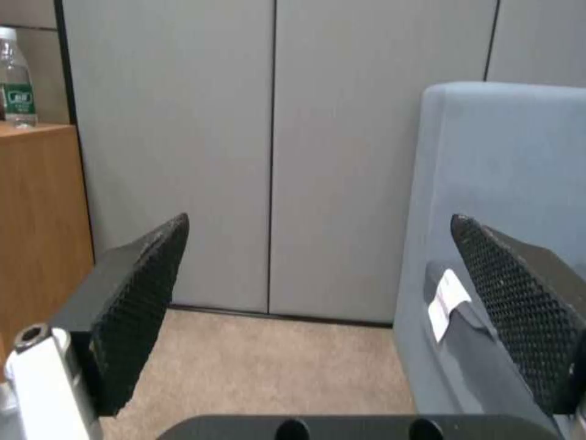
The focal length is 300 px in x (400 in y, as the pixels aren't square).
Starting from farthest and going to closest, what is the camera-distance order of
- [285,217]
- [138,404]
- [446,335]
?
[285,217], [138,404], [446,335]

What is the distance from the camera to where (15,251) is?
66.7 centimetres

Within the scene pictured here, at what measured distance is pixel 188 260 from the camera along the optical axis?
3.161 ft

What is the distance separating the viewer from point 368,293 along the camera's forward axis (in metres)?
0.95

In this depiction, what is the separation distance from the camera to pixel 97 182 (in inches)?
34.84

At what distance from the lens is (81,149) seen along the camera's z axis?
2.818 feet

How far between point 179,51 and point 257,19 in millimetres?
215

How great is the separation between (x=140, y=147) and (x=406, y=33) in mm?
747

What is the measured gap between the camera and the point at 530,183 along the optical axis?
62.4 centimetres

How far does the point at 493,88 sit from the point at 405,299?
1.398ft

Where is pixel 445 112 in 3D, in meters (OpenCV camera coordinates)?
(0.333, -0.175, 0.649)

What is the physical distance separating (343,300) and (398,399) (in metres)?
0.28

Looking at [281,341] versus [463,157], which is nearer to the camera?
[463,157]

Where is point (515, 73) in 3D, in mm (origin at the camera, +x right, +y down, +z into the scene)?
(539, -267, 716)

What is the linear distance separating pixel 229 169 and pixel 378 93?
432 mm

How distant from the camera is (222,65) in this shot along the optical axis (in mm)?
775

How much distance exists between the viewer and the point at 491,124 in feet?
2.04

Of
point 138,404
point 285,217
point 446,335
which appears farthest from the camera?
point 285,217

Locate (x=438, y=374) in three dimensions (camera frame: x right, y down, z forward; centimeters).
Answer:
(28.0, 22.3, 57.1)

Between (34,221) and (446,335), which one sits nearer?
(446,335)

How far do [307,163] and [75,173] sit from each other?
2.141 ft

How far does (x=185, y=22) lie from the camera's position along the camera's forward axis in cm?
74.9
